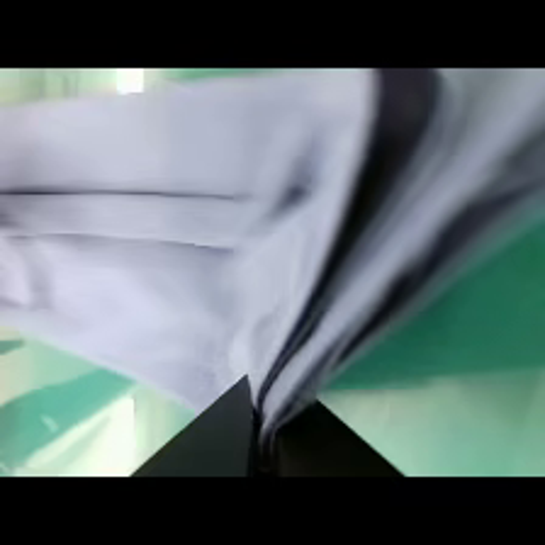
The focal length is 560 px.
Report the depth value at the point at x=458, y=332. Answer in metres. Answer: From where the picture was taken, the point at x=458, y=332 is about 0.237 metres away.
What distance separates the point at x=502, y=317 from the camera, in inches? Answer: In camera coordinates, the point at x=502, y=317 has a depth of 8.9 inches.
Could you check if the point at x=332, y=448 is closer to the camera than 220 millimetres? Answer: Yes
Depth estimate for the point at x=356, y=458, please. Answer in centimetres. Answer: The point at x=356, y=458 lies at roughly 11.3 centimetres from the camera.
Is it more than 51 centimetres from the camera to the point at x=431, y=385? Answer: No
